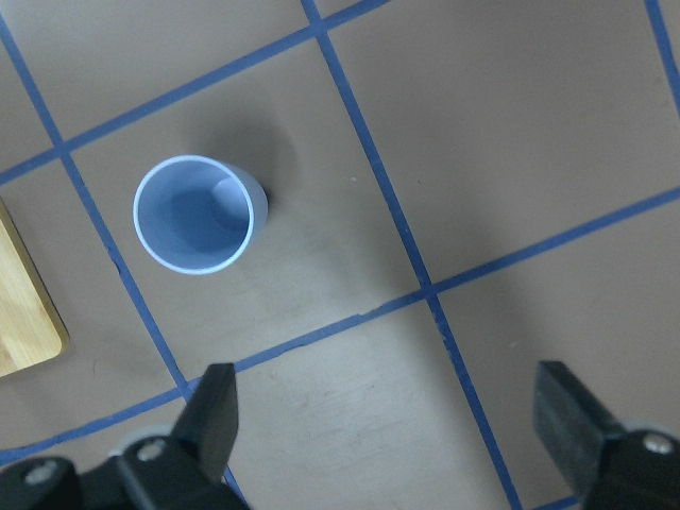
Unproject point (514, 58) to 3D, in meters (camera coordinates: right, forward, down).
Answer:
(0.130, 0.389, -0.152)

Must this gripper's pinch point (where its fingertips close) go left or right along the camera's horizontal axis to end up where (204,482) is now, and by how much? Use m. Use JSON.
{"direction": "left", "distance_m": 0.036}

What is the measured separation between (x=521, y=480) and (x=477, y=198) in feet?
0.863

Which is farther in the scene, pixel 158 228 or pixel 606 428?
pixel 158 228

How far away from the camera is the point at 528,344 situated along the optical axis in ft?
1.412

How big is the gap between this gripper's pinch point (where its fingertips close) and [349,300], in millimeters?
271

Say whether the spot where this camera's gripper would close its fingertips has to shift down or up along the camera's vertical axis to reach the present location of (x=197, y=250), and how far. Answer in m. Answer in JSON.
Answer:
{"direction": "up", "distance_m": 0.041}

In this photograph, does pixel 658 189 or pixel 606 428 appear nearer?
pixel 606 428

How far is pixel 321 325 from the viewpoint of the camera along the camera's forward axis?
43.5 cm

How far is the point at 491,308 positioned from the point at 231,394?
0.327m

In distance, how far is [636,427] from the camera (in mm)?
439

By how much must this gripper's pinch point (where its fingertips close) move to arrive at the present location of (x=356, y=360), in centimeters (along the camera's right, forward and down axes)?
(-0.5, 28.1, 5.6)

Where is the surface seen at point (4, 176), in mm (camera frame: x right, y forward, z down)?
(-294, 422, -65)

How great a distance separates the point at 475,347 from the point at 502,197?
0.132 meters

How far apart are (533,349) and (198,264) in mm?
289

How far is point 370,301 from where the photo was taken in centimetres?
42.9

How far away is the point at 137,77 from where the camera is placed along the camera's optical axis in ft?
1.321

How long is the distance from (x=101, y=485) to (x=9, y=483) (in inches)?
0.61

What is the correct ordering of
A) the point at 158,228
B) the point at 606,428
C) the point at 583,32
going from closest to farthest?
the point at 606,428
the point at 158,228
the point at 583,32

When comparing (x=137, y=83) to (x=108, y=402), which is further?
(x=108, y=402)

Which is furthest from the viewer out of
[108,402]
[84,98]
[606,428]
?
[108,402]

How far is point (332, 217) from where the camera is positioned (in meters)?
0.418

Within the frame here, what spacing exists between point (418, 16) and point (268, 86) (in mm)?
129

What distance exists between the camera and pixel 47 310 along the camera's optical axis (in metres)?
0.434

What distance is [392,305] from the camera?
429mm

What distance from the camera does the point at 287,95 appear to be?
40.1 cm

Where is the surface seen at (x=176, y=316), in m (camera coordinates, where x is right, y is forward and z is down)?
(-0.152, 0.439, 0.056)
